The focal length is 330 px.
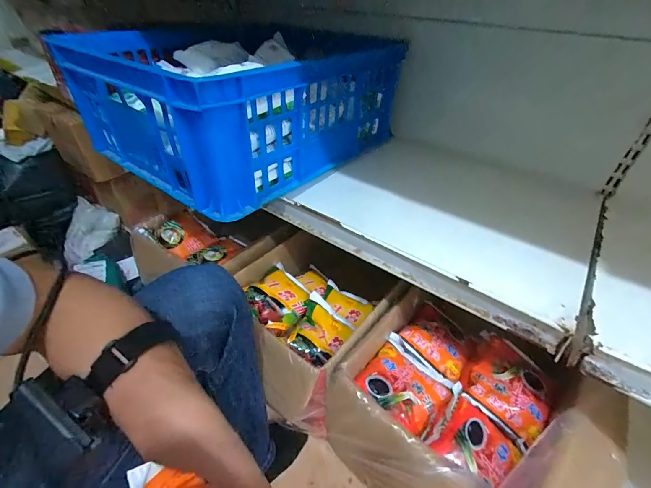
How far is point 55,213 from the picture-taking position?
110.6cm

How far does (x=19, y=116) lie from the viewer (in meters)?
0.979

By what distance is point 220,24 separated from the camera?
53.6 cm

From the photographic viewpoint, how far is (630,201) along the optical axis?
0.539 meters

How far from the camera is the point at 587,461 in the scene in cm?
39.3

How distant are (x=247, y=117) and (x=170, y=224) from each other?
0.402m

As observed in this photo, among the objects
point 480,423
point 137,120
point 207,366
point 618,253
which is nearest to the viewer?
point 207,366

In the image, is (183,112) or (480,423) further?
(480,423)

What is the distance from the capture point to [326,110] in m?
0.537

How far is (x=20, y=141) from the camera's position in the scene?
1.007 m

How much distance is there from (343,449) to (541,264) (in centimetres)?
36.7

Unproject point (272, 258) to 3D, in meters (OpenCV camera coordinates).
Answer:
(-0.107, 0.028, 0.653)

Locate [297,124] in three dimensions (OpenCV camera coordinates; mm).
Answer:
(-42, -177, 483)

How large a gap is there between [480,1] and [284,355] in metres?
0.586

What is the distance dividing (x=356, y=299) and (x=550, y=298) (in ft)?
1.085

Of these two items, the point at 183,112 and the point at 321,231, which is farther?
the point at 321,231

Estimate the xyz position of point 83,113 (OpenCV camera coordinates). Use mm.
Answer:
(-412, -222, 553)

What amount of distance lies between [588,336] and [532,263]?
0.398ft

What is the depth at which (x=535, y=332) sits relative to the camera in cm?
36.2

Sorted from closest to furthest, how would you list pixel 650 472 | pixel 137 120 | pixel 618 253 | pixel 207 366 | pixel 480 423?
pixel 207 366 → pixel 480 423 → pixel 137 120 → pixel 618 253 → pixel 650 472

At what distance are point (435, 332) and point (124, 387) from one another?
47.3 centimetres

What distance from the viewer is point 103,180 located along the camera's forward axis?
1.026 meters

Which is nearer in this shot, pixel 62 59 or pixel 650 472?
pixel 62 59
